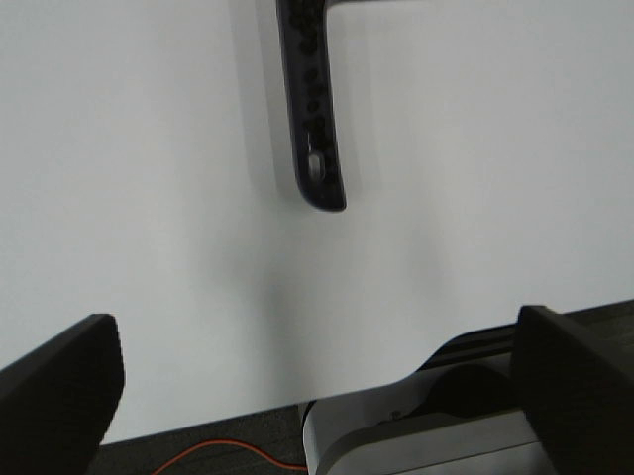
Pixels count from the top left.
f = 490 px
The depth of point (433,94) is 0.338 metres.
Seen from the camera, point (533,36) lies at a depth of 0.346 metres.
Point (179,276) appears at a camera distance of 0.317 metres.
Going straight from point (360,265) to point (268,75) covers 0.141 metres.
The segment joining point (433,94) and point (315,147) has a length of 0.091 metres.
